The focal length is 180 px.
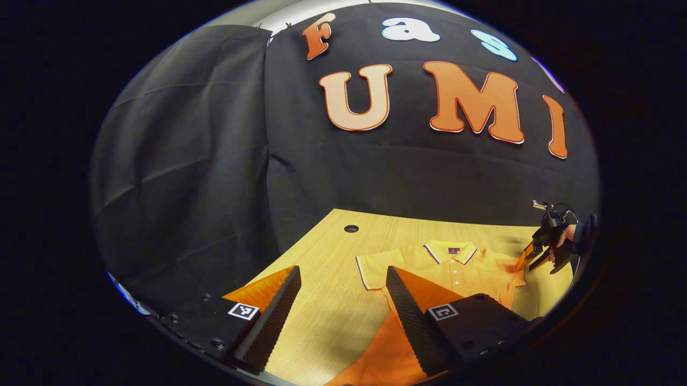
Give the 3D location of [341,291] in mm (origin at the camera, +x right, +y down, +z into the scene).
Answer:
(-5, 277, 378)

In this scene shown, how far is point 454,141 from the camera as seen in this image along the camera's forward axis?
499 millimetres

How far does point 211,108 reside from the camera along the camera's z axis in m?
0.47

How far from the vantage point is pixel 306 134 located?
0.72 meters

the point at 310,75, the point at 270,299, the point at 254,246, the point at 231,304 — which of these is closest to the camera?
the point at 231,304

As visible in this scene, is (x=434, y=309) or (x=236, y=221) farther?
(x=236, y=221)

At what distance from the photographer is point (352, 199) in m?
0.80

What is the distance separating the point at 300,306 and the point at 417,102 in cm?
80.4

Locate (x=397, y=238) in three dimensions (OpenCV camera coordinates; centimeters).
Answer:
(20.1, 17.8, 59.6)

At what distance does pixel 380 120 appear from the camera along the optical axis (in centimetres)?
58.9

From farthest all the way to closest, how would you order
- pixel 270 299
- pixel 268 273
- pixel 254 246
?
pixel 254 246 → pixel 268 273 → pixel 270 299

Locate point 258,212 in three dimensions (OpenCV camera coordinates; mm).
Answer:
(-400, 86, 740)

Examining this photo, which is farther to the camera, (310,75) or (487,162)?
(310,75)

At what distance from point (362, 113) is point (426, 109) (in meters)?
0.25

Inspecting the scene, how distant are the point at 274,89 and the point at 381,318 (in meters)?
1.05

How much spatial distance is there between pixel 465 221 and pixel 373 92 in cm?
72.0

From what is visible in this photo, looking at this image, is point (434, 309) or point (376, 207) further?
point (376, 207)

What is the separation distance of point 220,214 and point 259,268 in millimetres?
388

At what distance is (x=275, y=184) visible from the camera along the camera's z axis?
771 mm

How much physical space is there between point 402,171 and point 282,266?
58.2cm

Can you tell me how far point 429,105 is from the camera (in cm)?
48.1

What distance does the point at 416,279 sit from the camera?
11.6 cm

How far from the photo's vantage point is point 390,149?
2.056ft
